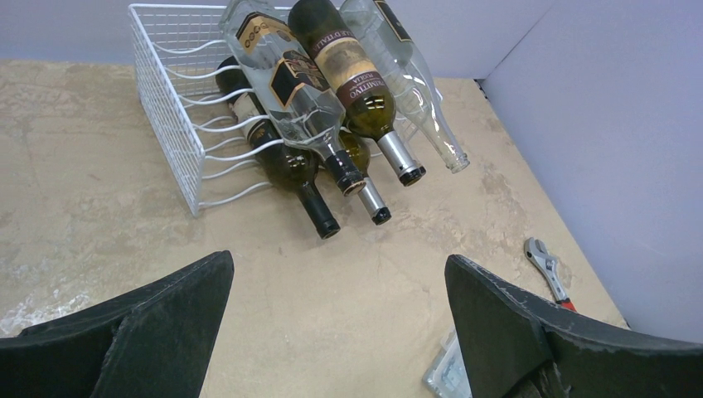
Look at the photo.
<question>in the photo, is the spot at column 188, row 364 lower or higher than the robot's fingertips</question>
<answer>The spot at column 188, row 364 is lower in the photo.</answer>
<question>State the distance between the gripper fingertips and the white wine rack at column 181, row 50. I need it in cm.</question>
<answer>It's 43.4 cm.</answer>
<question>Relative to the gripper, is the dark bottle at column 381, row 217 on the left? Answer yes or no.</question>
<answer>no</answer>
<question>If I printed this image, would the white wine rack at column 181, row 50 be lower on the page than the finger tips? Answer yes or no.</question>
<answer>No.</answer>
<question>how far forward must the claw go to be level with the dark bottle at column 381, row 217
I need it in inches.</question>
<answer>9.7 in.</answer>
